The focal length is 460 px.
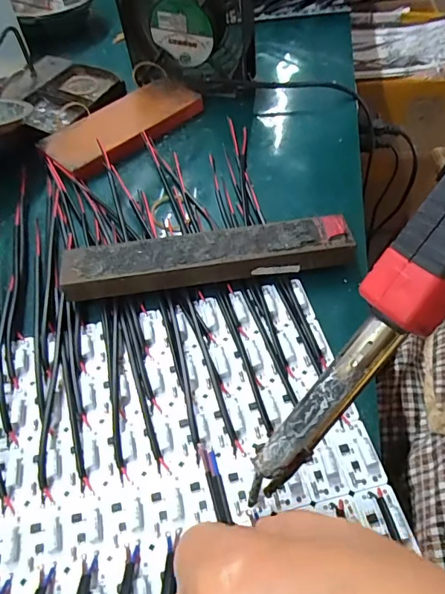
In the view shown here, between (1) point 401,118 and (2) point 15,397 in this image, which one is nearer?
(2) point 15,397

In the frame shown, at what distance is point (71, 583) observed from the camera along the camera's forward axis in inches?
8.16

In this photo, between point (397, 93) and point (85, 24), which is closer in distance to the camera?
point (85, 24)

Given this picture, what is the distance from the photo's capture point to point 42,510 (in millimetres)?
229

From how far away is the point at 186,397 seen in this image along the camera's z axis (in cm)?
26.0

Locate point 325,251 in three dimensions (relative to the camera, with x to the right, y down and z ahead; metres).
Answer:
(0.068, -0.029, 0.299)

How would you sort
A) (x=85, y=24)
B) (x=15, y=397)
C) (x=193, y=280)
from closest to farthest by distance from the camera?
(x=15, y=397)
(x=193, y=280)
(x=85, y=24)

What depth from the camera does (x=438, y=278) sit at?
0.524 feet

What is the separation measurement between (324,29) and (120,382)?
515mm

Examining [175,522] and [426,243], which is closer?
[426,243]

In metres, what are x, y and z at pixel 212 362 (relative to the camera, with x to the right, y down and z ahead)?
(-0.006, 0.039, 0.273)

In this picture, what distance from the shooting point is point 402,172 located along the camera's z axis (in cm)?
59.5

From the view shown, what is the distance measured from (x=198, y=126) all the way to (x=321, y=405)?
329 millimetres

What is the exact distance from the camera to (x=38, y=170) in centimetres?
40.7

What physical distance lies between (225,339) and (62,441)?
10.8cm

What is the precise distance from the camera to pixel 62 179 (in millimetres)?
390

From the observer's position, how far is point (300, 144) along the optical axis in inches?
15.96

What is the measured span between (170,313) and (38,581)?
0.156 m

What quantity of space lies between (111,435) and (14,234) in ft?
0.619

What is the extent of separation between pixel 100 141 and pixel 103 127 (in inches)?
0.72

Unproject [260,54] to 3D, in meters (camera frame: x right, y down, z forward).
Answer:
(0.043, -0.274, 0.520)

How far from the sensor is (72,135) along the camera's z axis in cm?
41.4

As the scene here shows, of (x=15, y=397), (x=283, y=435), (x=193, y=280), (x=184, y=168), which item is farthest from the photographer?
(x=184, y=168)
